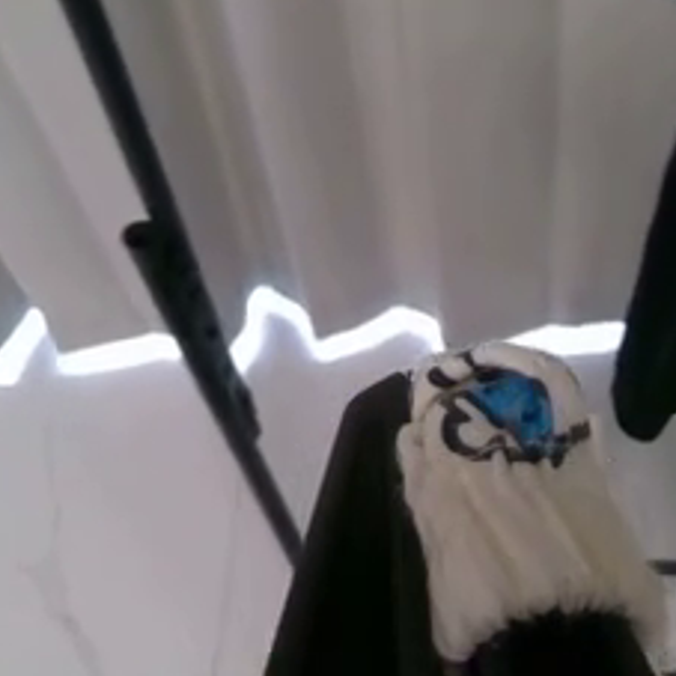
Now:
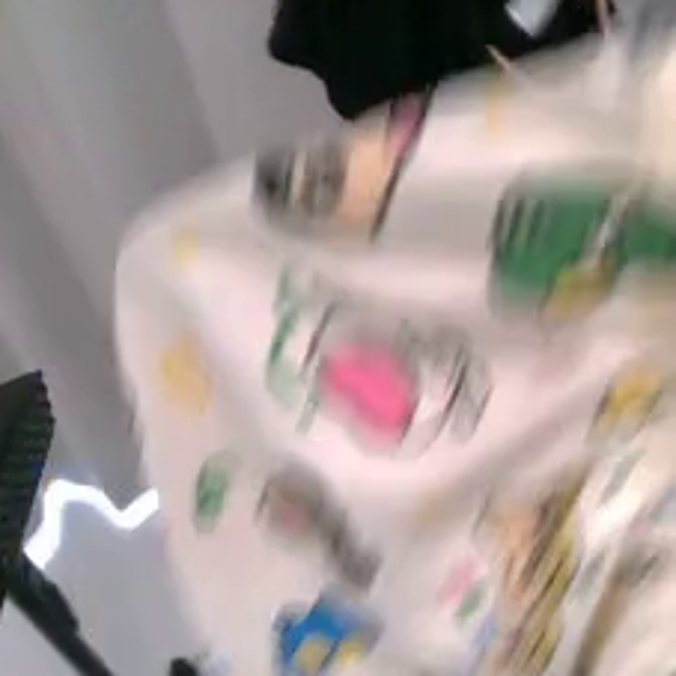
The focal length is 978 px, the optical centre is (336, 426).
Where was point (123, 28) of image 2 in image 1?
out of view
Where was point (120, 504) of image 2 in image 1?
[320, 333]
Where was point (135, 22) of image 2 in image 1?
out of view
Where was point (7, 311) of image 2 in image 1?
[268, 95]
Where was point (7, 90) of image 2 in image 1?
out of view
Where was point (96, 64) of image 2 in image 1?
out of view
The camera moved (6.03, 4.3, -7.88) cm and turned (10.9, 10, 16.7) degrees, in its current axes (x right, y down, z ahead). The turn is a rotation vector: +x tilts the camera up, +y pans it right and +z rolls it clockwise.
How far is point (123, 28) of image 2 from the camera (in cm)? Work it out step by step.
Same point in image 1: out of view, so can't triangulate
Depth by eye ≈ 99.0 cm
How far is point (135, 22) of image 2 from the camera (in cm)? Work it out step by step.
Same point in image 1: out of view, so can't triangulate
Depth by eye ≈ 98.8 cm
